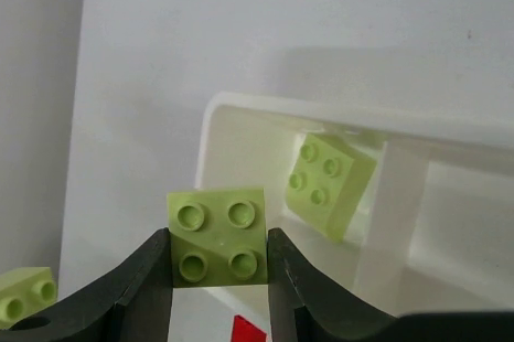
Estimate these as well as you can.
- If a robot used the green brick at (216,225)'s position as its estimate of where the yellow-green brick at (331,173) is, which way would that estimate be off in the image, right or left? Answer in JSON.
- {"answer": "left"}
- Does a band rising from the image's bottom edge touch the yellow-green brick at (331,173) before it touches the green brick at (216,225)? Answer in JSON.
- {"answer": "no"}
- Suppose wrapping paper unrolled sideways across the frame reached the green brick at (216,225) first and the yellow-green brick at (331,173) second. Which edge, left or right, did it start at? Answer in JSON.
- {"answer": "left"}
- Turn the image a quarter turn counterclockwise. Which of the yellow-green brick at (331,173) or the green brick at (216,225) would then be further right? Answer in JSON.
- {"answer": "the green brick"}
